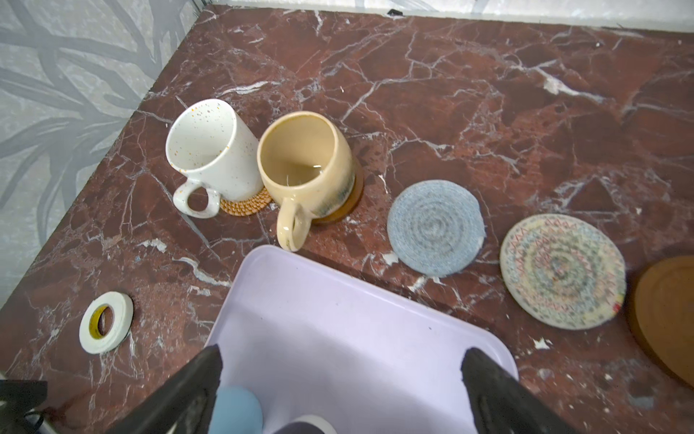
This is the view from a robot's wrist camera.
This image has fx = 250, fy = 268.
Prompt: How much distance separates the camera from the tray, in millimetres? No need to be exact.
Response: The tray sits about 265 mm away.

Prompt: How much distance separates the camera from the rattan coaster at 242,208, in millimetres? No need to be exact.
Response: The rattan coaster at 242,208 sits about 346 mm away.

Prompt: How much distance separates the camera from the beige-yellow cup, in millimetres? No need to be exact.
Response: The beige-yellow cup sits about 300 mm away.

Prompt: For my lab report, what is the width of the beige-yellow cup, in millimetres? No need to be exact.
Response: 91 mm, roughly.

